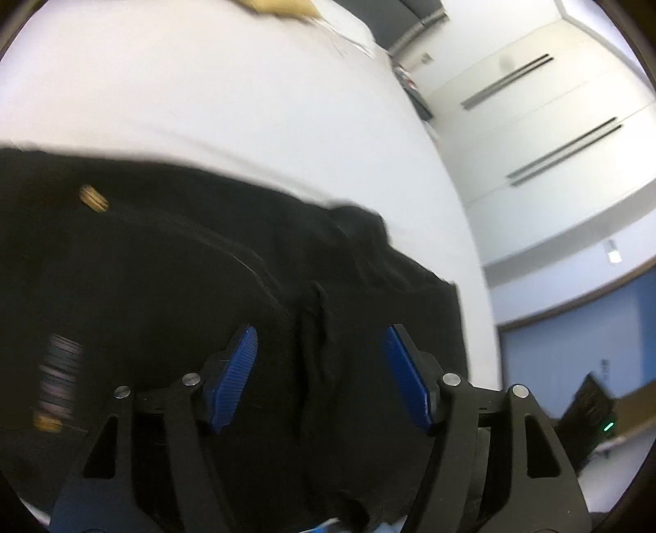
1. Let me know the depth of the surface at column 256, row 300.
16.0 cm from the camera.
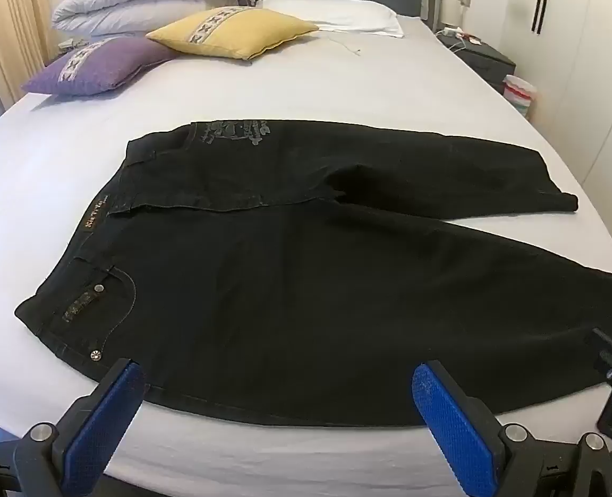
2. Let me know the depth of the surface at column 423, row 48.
109.5 cm from the camera.
